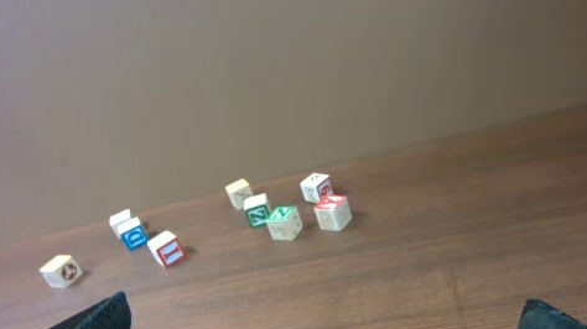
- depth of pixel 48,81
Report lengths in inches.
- approx. 24.4 inches
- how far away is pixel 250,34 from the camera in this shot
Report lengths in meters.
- approx. 0.567 meters
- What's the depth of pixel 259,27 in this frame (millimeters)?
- approx. 563 millimeters
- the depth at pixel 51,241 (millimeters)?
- approx. 697 millimeters
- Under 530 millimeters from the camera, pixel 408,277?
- yes
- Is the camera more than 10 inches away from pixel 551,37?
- yes
